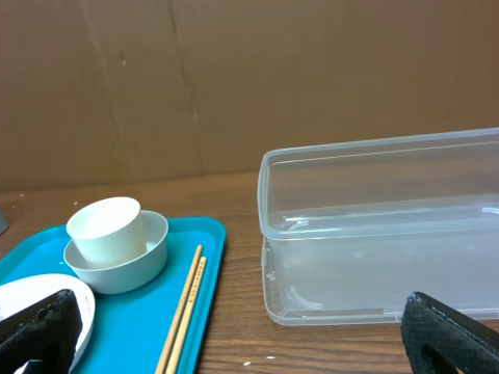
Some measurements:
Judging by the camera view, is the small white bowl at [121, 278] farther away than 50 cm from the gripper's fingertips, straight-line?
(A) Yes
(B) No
B
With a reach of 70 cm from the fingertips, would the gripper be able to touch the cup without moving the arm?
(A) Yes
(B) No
A
